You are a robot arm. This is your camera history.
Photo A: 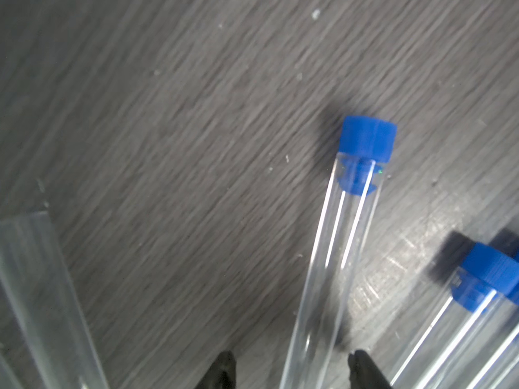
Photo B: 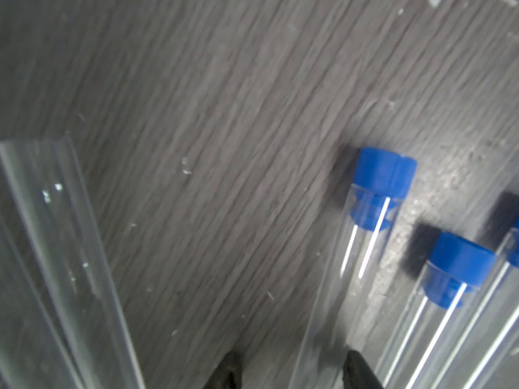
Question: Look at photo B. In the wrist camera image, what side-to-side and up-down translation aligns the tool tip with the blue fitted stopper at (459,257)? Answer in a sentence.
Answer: The alignment correction needed for the blue fitted stopper at (459,257) in the gripper's own frame is 51 mm right and 45 mm up.

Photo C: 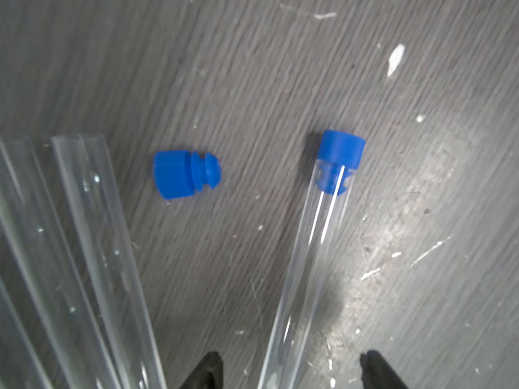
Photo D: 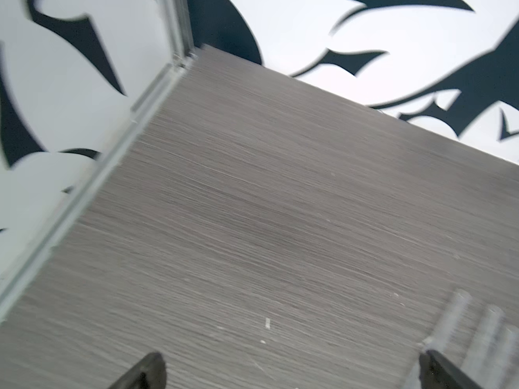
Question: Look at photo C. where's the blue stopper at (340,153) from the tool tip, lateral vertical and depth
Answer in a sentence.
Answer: Using the gripper's own axes, the move from the fingertips to the blue stopper at (340,153) is 20 mm right, 67 mm up and 29 mm forward.

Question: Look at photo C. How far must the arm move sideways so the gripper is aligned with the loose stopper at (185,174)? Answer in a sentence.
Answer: Measured sideways from the fingers, the position of the loose stopper at (185,174) is 33 mm left.

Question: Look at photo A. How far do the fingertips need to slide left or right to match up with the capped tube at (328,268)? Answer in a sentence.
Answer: Measured left/right from the fingertips, the capped tube at (328,268) sits 16 mm right.

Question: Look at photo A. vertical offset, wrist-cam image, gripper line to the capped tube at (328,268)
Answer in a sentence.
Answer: The tool-frame vertical offset from the gripper line to the capped tube at (328,268) comes out to 32 mm up.

